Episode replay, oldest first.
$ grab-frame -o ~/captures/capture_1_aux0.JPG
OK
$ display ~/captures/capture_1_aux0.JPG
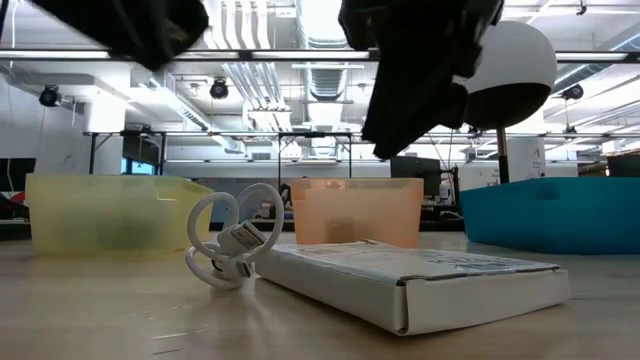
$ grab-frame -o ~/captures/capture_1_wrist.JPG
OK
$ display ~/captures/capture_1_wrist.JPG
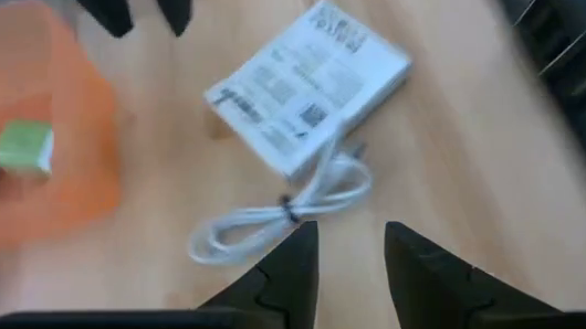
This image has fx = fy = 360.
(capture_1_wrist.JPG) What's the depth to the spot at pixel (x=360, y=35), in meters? Looks like 0.255 m.
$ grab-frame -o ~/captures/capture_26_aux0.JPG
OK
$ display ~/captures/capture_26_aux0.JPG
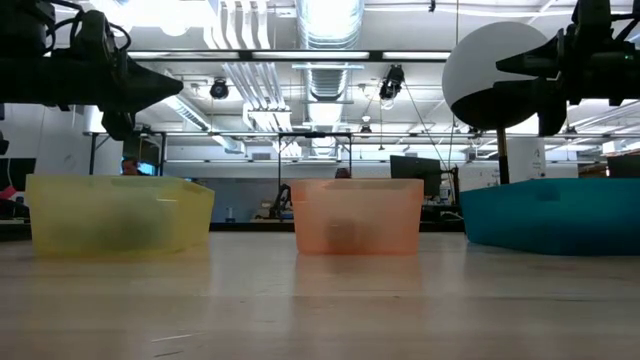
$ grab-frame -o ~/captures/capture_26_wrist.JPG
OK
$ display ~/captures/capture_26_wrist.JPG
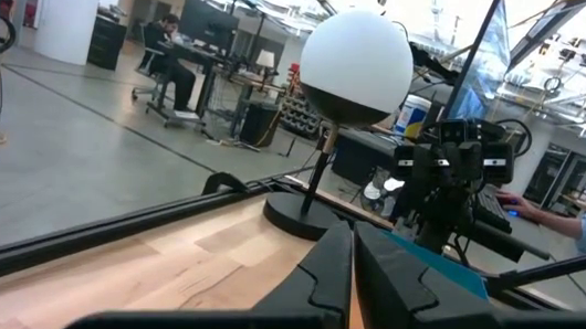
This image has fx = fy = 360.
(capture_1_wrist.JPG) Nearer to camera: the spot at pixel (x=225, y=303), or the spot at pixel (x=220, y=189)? It's the spot at pixel (x=225, y=303).
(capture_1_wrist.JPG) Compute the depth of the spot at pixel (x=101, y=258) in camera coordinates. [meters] Estimated at 0.243 m.
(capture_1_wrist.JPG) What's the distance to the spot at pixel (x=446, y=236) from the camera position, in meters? 0.227 m from the camera.
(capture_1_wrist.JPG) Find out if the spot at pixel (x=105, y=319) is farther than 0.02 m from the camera yes
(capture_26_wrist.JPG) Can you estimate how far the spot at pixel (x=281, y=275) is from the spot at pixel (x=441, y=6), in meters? roughly 4.542 m
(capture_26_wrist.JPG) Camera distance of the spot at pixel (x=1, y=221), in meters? About 1.701 m.
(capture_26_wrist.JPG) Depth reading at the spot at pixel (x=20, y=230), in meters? Roughly 1.679 m from the viewpoint.
